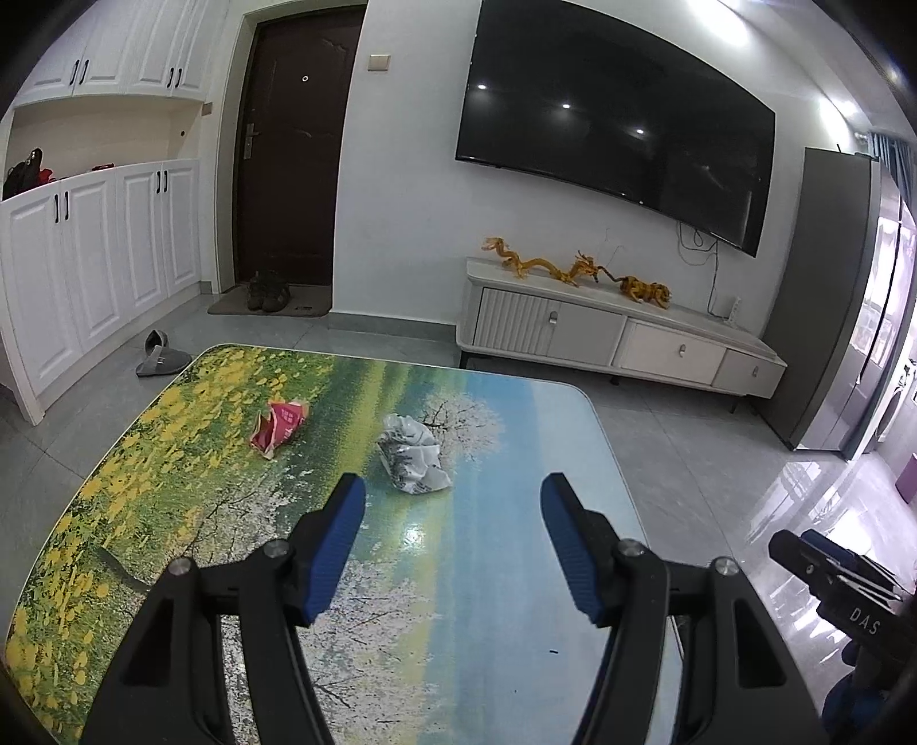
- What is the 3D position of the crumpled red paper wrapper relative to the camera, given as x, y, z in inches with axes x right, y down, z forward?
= -6.7, 1.6, 12.2
